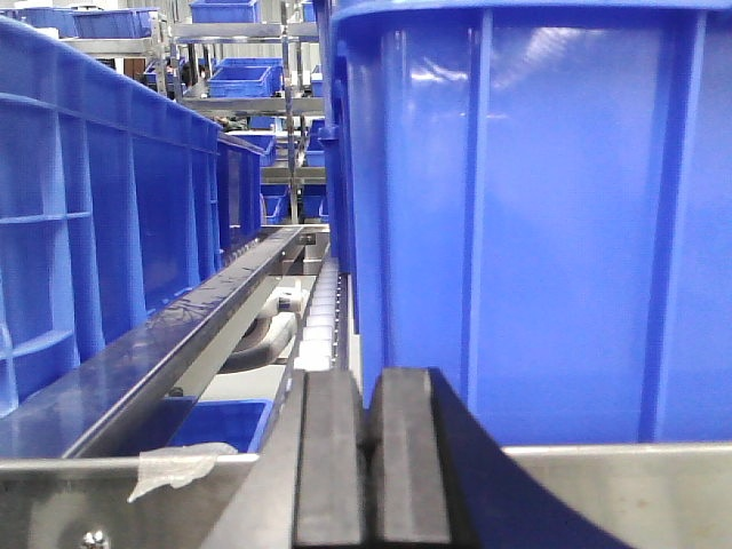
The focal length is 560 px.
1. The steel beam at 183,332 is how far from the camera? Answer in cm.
35.6
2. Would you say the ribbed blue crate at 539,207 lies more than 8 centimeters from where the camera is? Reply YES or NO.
YES
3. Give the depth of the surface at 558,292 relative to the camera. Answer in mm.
198
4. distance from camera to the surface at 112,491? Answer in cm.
18.1
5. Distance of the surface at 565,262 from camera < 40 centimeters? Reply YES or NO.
YES
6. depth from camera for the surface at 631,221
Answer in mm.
194
